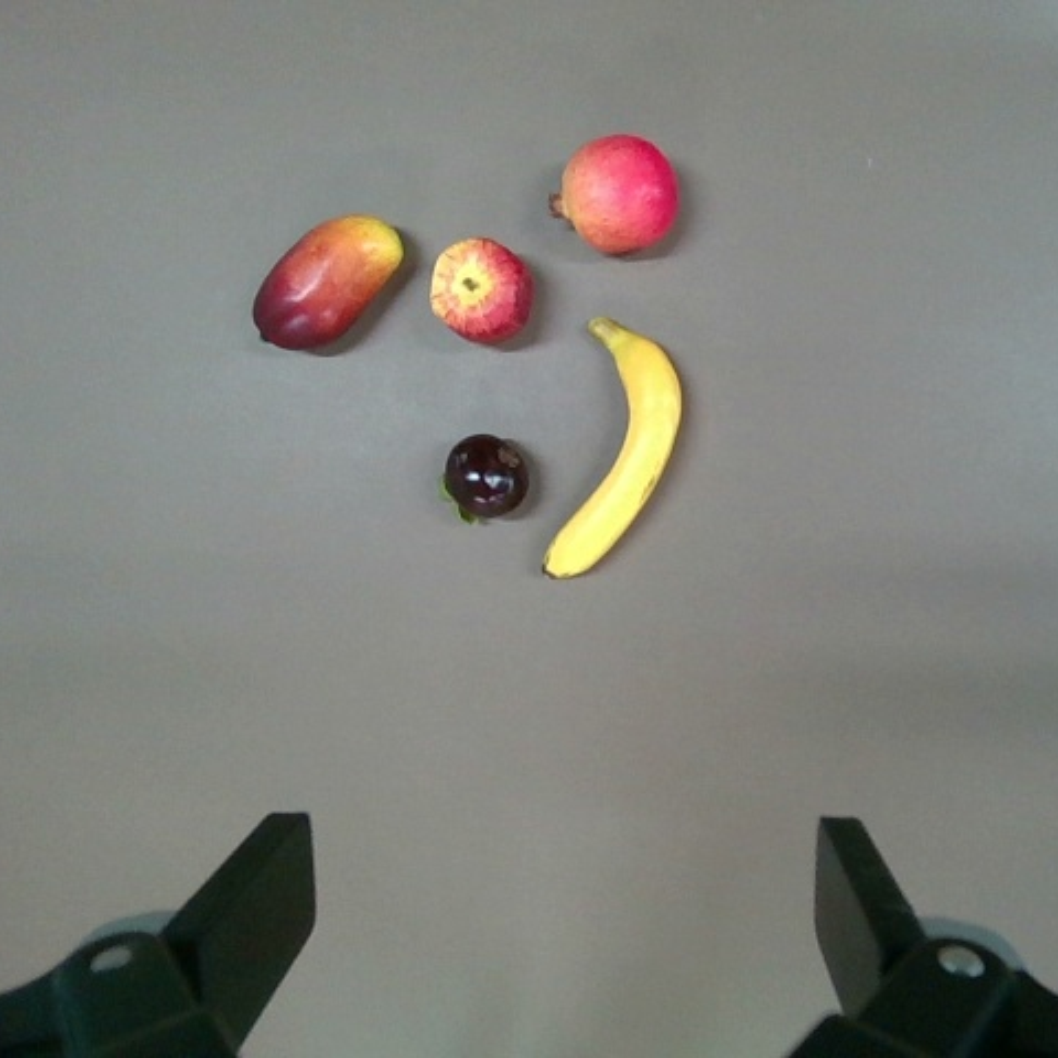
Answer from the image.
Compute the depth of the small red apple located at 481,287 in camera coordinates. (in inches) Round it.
22 inches

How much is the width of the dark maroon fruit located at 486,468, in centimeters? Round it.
6 centimeters

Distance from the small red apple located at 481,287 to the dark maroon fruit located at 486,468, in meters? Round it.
0.12 meters

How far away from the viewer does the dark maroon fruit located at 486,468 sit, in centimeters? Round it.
60 centimeters

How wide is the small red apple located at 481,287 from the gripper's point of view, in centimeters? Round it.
7 centimeters

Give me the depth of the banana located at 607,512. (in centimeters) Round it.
61 centimeters

